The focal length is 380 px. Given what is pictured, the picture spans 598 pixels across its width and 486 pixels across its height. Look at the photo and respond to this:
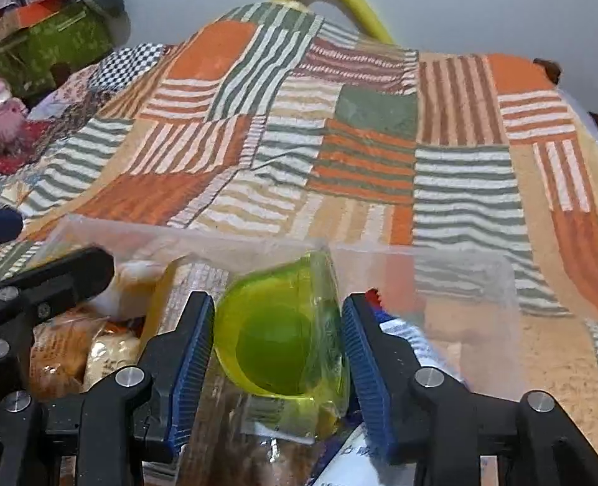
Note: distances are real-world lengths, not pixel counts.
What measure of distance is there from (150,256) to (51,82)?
1.459m

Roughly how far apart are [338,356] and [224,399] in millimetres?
59

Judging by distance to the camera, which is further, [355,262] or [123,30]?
[123,30]

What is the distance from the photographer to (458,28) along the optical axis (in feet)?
3.887

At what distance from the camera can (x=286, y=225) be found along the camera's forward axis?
1.156ft

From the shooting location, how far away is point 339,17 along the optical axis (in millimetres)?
1255

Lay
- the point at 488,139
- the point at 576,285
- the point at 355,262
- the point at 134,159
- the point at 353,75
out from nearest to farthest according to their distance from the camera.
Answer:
the point at 355,262
the point at 576,285
the point at 488,139
the point at 134,159
the point at 353,75

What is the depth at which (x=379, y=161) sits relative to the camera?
0.432 m

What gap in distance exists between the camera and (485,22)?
1.134m

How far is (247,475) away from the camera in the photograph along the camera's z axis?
128mm

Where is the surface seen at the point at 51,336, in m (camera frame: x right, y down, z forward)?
(-0.107, 0.043, 0.140)

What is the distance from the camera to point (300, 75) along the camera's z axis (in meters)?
0.531

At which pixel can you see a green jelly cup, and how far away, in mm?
[282, 347], 107 mm

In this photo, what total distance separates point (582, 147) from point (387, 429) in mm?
475

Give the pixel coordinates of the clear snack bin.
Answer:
[497,273]

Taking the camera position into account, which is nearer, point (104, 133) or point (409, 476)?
point (409, 476)

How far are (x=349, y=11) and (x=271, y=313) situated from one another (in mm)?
1425

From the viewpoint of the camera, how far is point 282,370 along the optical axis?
108mm

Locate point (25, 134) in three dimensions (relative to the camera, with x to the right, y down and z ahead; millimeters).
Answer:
(-726, -277, 804)
